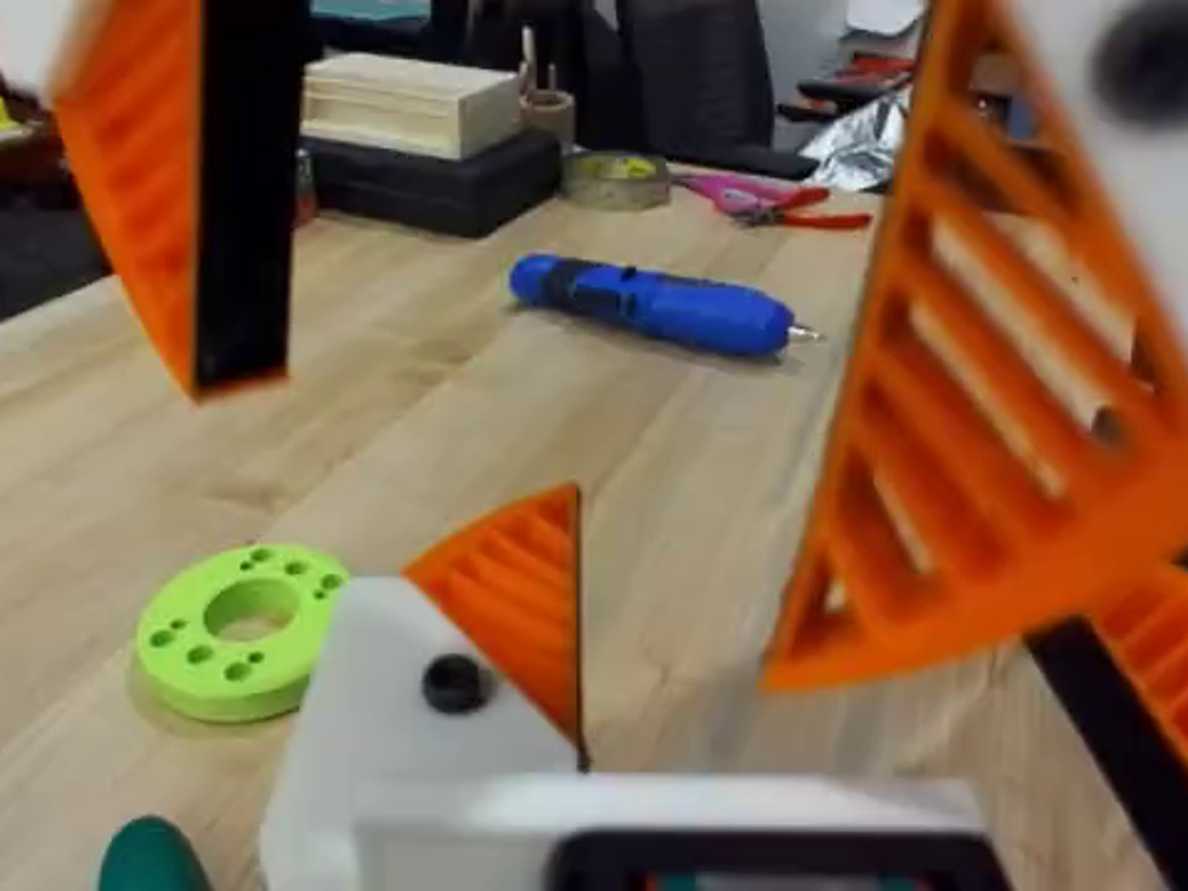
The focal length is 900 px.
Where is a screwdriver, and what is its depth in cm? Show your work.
Location: (652, 305)
Edge pixels: (507, 282), (817, 335)
Apparent size = sqrt((817 - 507)**2 + (335 - 282)**2) = 314 px
Real size ~ 22.5 cm
Depth = focal length * real size / apparent size = 900 * 22.5 / 314 = 64.5 cm
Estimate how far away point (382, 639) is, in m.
0.121
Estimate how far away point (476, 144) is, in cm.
78.5
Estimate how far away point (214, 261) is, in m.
0.168
